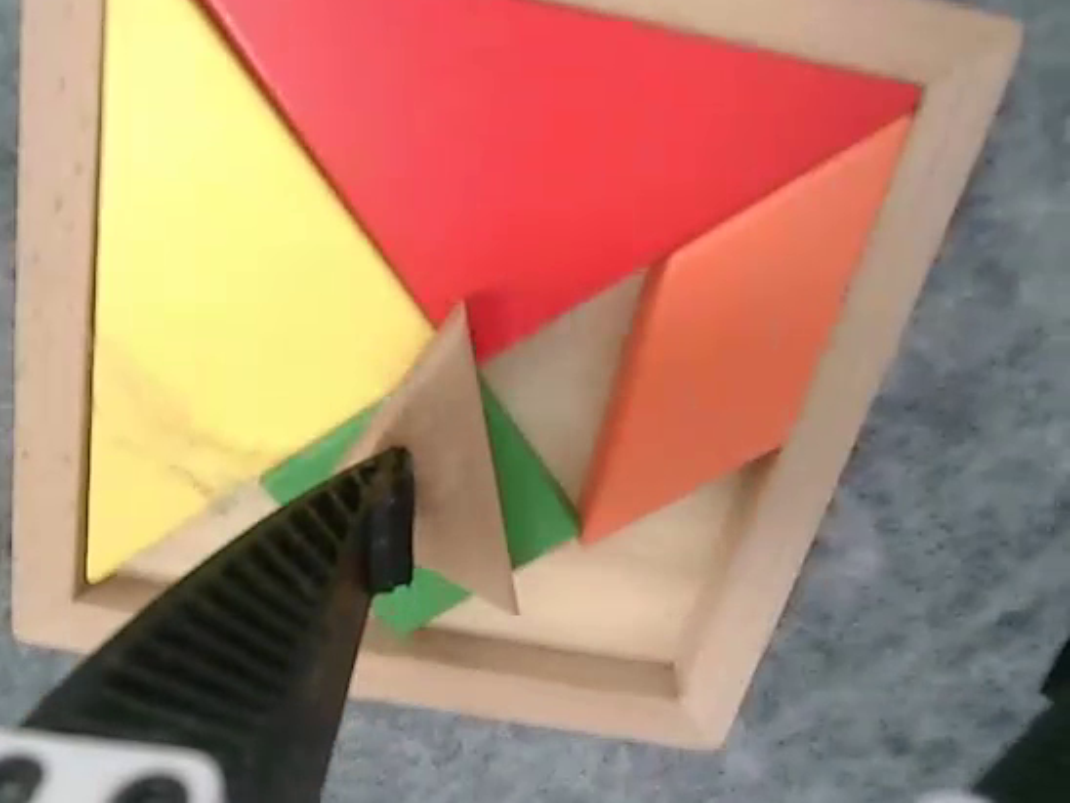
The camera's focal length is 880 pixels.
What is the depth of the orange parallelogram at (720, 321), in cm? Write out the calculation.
Actual size ≈ 2.7 cm
Endpoints: (644, 292), (819, 359)
Apparent size = sqrt((819 - 644)^2 + (359 - 292)^2) = 187 px
Depth = focal length * actual size / apparent size = 880 * 2.7 / 187 = 12.7 cm
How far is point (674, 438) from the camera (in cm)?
12.9
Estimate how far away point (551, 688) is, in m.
0.149
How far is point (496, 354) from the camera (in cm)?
13.2
